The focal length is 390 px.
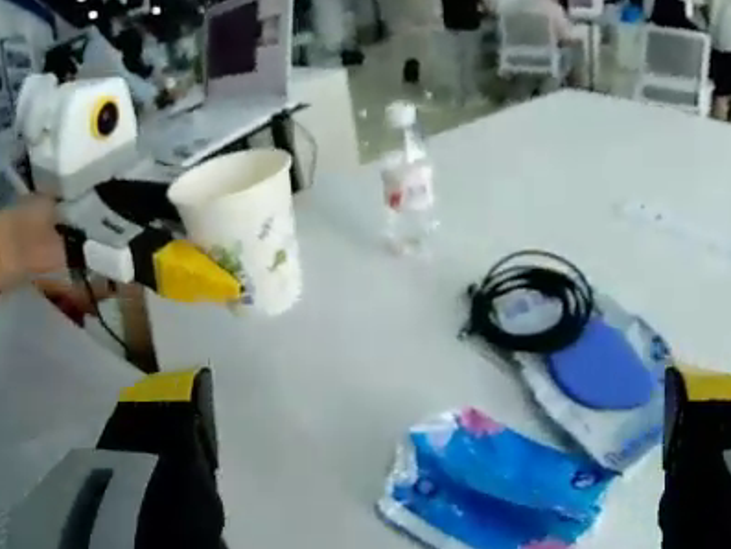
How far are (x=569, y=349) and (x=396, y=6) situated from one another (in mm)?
5286

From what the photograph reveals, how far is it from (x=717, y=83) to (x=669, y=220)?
2217mm

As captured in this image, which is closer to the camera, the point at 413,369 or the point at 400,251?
the point at 413,369

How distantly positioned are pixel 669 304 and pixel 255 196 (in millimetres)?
377

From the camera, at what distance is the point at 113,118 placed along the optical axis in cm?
19.3

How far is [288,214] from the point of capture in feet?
0.661

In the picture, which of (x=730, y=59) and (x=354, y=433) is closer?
(x=354, y=433)

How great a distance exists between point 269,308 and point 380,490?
0.501 ft

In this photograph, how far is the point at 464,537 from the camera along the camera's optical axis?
0.203m

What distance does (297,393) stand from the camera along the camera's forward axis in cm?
33.8

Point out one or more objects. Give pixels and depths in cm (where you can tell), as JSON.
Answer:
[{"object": "bottle", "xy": [407, 196], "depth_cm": 41.6}, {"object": "coiled black cable", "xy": [531, 299]}, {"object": "round blue disc", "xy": [599, 365], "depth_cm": 27.0}, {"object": "cup", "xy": [247, 223], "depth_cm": 18.2}]

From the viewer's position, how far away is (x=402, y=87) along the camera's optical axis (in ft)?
14.514

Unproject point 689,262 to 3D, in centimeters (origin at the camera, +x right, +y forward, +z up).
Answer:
(36.2, 33.1, -0.4)

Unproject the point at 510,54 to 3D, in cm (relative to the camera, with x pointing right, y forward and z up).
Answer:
(111.9, 257.3, 173.4)

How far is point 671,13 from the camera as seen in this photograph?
1445 millimetres

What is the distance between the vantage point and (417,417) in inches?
11.63

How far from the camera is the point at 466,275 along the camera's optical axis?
16.40 inches

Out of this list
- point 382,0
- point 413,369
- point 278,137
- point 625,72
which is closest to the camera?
point 413,369
